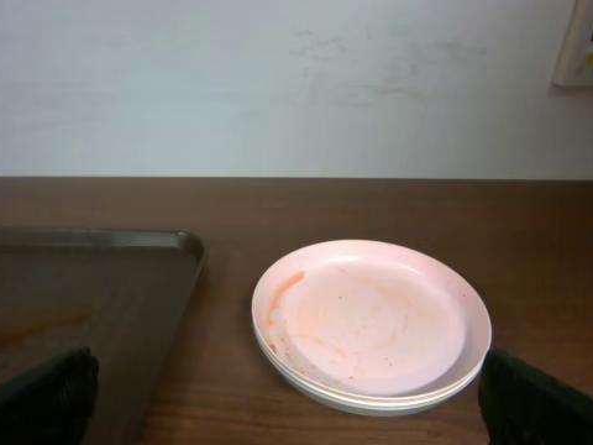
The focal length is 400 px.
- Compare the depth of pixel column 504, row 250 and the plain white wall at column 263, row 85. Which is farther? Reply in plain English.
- Looking at pixel column 504, row 250 and the plain white wall at column 263, row 85, the one further back is the plain white wall at column 263, row 85.
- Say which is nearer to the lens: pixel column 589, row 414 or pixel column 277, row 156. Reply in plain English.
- In this photo, of pixel column 589, row 414 and pixel column 277, row 156, the one closer to the camera is pixel column 589, row 414.
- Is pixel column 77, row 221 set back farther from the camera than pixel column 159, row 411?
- Yes
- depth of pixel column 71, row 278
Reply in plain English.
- Relative to the camera, pixel column 71, row 278 sits at a depth of 15.6 inches.
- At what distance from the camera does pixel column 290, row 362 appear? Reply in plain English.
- In camera coordinates, pixel column 290, row 362 has a depth of 11.8 inches.
